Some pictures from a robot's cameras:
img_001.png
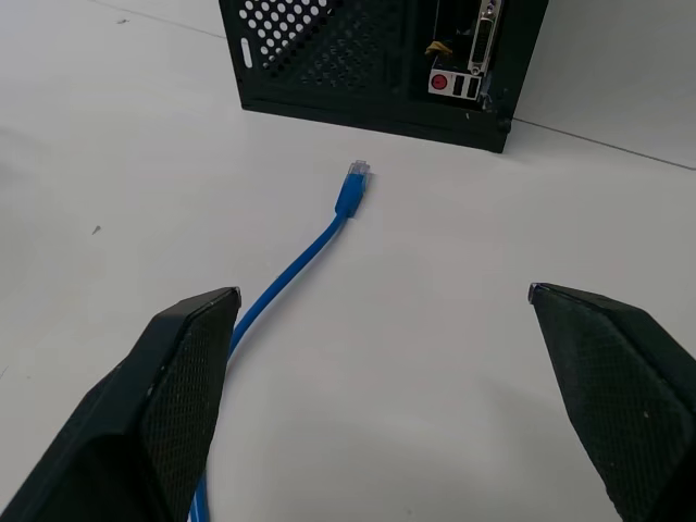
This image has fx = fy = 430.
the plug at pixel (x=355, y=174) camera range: 10.0 inches
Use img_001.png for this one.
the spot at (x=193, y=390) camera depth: 2.9 inches
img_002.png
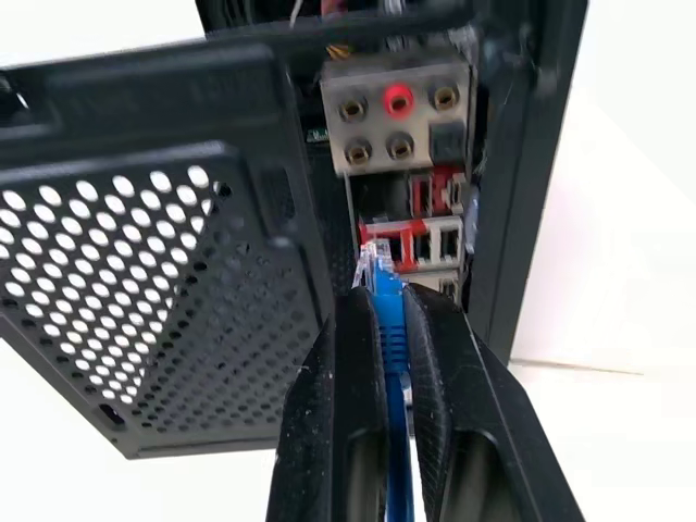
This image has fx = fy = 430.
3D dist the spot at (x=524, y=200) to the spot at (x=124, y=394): 6.7 inches
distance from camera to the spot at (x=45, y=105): 4.0 inches
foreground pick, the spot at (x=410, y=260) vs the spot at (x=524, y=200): the spot at (x=524, y=200)
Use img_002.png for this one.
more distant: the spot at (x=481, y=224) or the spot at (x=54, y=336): the spot at (x=54, y=336)
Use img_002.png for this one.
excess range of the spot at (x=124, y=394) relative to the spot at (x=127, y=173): 2.6 inches
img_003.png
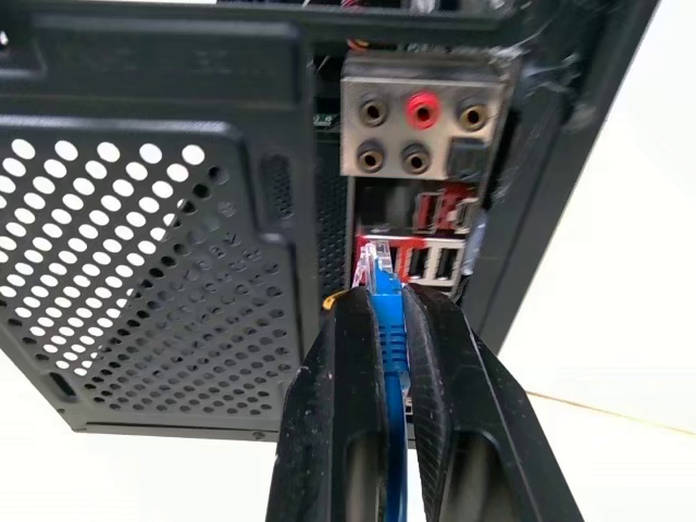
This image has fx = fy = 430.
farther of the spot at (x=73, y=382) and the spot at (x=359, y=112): the spot at (x=73, y=382)
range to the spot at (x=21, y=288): 5.5 inches
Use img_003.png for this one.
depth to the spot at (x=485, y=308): 5.2 inches
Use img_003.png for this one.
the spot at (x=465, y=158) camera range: 4.1 inches
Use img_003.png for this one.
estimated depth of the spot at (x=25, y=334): 6.1 inches
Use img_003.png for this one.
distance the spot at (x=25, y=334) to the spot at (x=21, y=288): 1.0 inches
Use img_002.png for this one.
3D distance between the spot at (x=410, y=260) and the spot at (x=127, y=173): 3.5 inches
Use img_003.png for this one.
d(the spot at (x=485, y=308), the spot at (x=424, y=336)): 2.6 inches
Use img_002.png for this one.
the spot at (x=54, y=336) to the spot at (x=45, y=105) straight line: 3.6 inches
